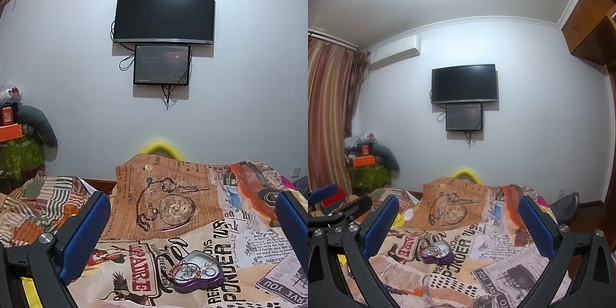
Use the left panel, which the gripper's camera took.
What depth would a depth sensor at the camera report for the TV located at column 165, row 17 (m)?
1.300 m.
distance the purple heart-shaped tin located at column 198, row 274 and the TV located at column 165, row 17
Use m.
1.523 m.
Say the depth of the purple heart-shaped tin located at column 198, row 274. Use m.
0.373 m.
